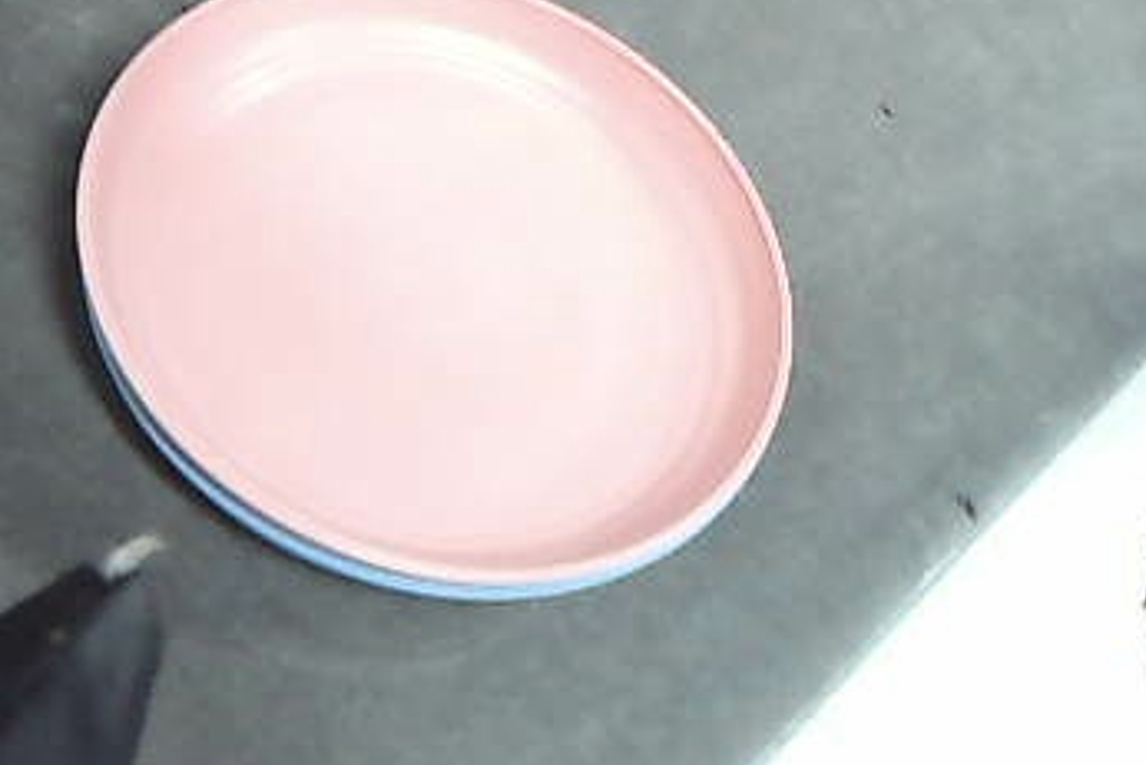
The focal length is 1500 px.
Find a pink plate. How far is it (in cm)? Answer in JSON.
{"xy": [438, 279], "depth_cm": 43.9}
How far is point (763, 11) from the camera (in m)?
0.574
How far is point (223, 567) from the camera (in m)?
0.375
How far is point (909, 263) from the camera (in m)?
0.524
